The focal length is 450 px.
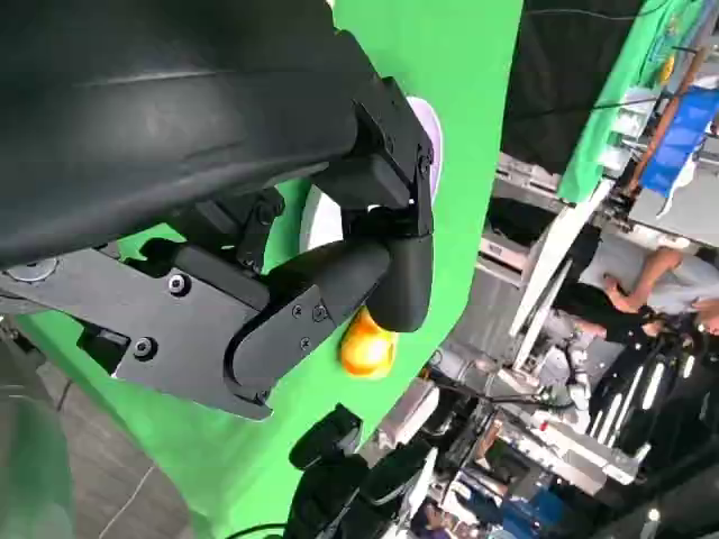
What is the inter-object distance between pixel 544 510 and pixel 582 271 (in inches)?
116.64

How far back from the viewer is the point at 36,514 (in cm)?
34.6

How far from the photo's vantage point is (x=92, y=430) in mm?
1199

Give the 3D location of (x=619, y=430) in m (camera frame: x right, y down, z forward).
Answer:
(2.323, 1.466, 4.008)

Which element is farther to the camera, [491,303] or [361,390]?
[491,303]

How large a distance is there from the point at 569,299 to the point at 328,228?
3456mm

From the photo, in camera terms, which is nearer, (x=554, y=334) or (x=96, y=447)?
(x=96, y=447)

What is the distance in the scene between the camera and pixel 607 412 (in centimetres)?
404.2

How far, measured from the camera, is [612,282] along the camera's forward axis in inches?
118.39

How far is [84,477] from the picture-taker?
4.071 feet

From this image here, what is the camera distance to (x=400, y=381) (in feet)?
2.509

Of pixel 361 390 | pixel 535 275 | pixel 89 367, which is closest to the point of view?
pixel 89 367

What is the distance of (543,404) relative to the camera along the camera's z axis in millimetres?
3055

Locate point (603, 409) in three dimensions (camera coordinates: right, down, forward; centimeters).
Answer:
(221.2, 128.9, 407.5)

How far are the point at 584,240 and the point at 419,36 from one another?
2.986 meters

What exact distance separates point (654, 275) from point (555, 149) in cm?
220.6

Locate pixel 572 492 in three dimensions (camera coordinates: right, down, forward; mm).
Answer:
(2158, 2320, 4571)

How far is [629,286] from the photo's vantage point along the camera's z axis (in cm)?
295.9

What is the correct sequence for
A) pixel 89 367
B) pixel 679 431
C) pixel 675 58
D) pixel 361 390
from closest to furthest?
pixel 89 367 → pixel 361 390 → pixel 675 58 → pixel 679 431

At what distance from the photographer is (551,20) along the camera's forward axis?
914 millimetres

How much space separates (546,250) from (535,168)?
338 millimetres

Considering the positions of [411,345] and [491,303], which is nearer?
[411,345]

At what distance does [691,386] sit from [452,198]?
169.32 inches
